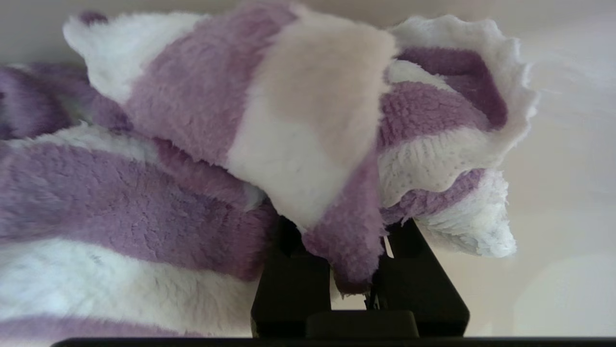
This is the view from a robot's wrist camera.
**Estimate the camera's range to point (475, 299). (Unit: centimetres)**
The depth is 17.2 cm.

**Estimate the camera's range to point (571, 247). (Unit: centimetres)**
The depth is 16.6 cm.

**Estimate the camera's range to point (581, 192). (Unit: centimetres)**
The depth is 16.0 cm.

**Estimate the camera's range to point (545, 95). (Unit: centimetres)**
The depth is 15.6 cm.

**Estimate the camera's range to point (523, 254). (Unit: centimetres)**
The depth is 17.0 cm.

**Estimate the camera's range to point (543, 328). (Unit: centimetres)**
The depth is 17.2 cm.

